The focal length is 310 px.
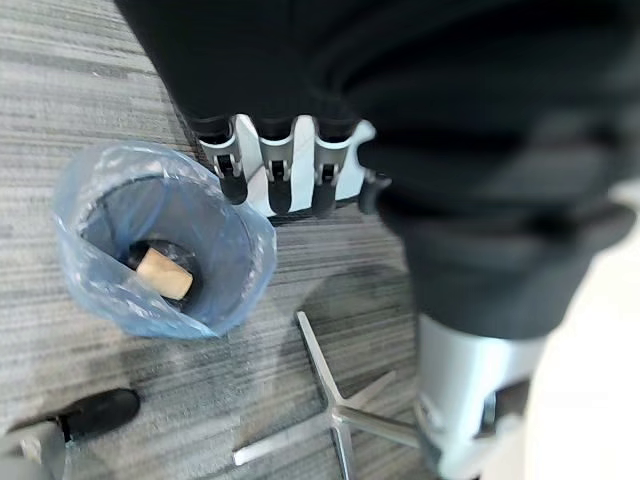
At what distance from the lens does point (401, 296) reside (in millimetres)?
884

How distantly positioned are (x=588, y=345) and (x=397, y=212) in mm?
150

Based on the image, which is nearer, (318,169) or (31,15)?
(318,169)

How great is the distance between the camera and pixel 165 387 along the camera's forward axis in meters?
0.568

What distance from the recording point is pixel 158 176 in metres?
0.394

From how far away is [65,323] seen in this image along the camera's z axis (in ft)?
1.700

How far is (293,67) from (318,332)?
2.232 feet

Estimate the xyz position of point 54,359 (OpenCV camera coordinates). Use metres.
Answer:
(-0.438, 0.163, 0.503)

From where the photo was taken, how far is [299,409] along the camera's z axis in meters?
0.659

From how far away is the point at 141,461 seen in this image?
534 millimetres

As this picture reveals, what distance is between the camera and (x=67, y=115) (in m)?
0.576

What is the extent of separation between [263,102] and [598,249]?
8.8cm

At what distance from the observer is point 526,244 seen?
2.38 inches

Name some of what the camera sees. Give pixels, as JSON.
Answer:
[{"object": "small bin", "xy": [161, 245]}]

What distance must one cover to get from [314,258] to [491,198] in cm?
69.8

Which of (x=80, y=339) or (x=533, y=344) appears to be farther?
(x=80, y=339)

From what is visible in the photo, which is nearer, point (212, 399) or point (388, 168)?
point (388, 168)

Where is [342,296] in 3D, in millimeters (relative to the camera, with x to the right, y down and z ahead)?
(38, 96, 775)
